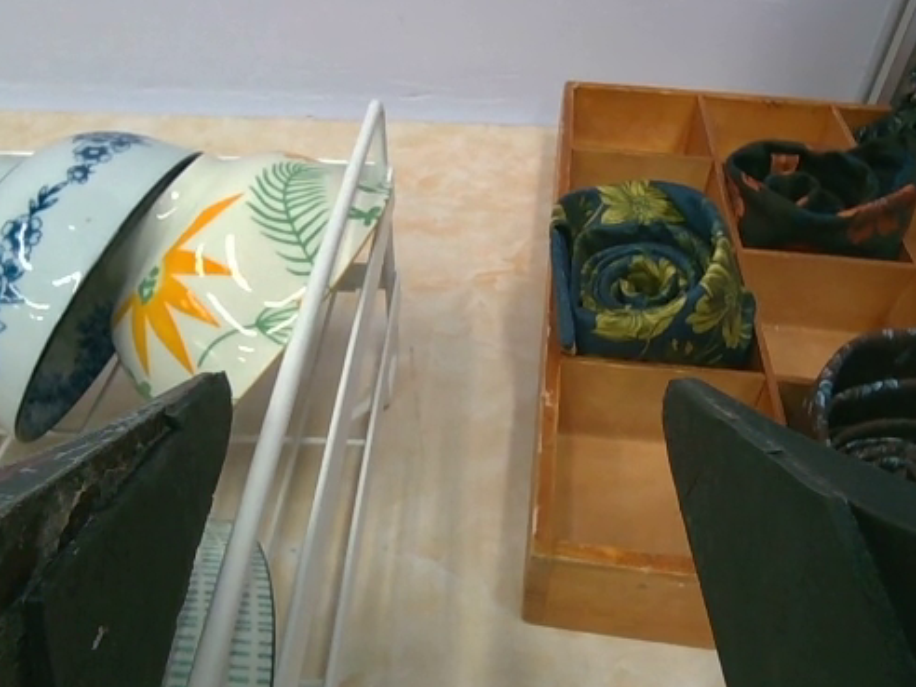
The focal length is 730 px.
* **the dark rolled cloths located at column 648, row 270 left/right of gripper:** right
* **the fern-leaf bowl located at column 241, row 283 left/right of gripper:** left
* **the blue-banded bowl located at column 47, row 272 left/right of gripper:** left
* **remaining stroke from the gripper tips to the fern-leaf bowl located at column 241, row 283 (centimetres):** 5.7
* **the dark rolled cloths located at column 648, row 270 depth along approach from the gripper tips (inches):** 5.4
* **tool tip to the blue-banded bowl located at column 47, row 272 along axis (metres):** 0.055
